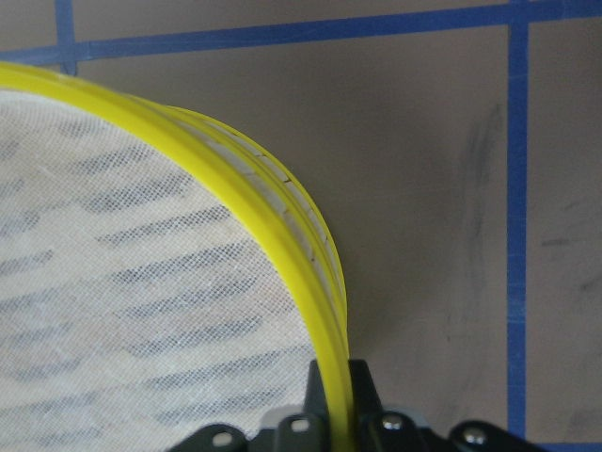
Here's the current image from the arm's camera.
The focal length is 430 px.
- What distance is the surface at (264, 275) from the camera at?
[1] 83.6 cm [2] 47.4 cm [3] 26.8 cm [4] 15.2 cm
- 4
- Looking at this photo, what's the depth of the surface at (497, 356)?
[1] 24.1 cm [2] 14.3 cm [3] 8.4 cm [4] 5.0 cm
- 1
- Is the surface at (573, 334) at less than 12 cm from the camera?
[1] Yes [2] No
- 2
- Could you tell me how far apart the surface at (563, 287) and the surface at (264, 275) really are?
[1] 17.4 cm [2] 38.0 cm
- 1
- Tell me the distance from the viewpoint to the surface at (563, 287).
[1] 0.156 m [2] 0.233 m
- 2
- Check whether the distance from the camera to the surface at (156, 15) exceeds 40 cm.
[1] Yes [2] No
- 2
